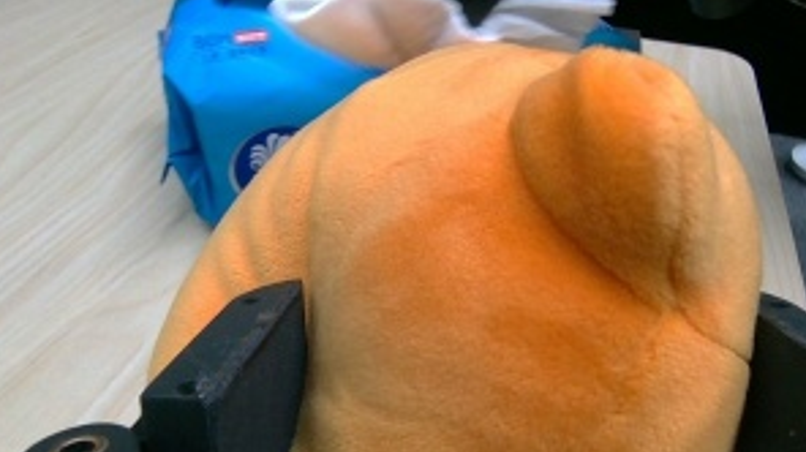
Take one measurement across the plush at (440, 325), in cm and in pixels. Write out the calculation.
True size ≈ 8.6 cm
Edges: (167, 325), (752, 325)
Size in the image = 752 − 167 = 585 px
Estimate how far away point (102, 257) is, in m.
0.232
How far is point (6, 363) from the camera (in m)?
0.193
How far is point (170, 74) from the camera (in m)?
0.205
